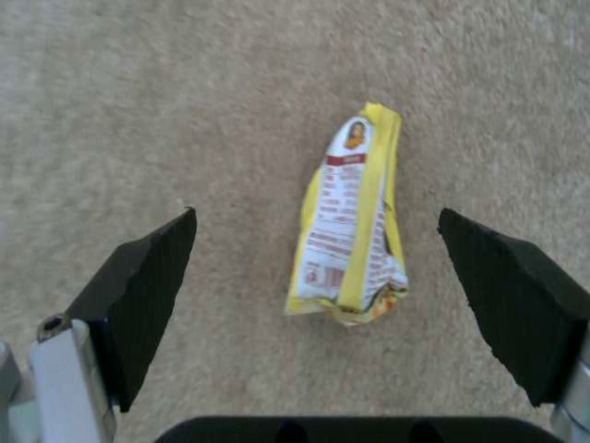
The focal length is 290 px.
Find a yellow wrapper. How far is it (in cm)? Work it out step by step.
Position in the image: (351, 227)
Edge pixels: (303, 204), (396, 220)
Span in pixels = √((396 − 303)² + (220 − 204)²) = 94 px
Actual span ≈ 5.3 cm
Depth = focal length × actual span ÷ span in pixels = 290 × 5.3 ÷ 94 = 16.4 cm
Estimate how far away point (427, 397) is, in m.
0.18
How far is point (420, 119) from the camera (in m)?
0.19
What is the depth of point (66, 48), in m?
0.19
